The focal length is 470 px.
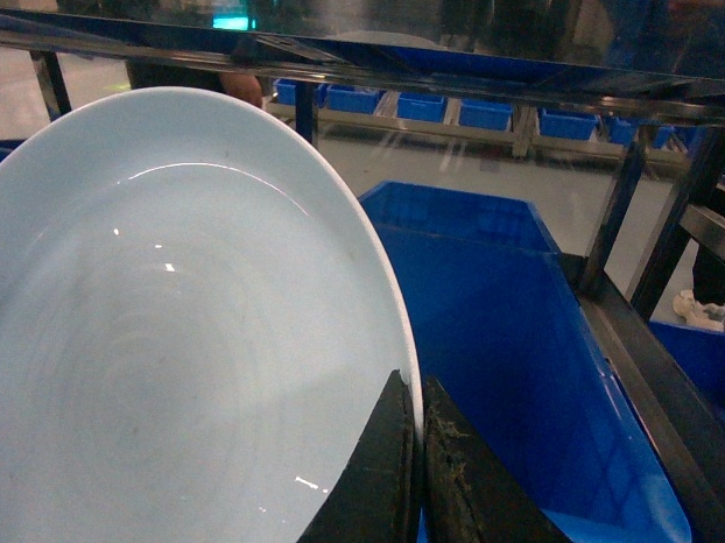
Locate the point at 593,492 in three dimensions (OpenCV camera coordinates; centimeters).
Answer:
(15.3, 14.7, 30.5)

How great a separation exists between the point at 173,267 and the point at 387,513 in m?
0.102

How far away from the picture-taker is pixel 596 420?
0.329 m

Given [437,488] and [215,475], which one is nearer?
[437,488]

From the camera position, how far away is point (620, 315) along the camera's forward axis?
0.847 m

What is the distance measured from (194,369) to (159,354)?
0.013 meters

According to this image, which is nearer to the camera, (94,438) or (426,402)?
(426,402)

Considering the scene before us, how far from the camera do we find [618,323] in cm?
84.9

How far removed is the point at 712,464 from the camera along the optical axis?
0.524 meters

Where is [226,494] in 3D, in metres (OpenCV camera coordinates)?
(-0.034, 0.057, 0.117)

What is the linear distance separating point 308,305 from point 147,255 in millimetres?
58

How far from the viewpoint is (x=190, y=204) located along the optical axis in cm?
13.9

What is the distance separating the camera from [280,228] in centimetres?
12.6

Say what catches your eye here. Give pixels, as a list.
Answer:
- dark-blue crate (500, 341)

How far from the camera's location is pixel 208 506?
4.63 inches

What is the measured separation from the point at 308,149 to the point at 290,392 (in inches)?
2.35

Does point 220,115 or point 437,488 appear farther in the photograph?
point 220,115

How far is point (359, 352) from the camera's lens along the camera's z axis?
111 millimetres
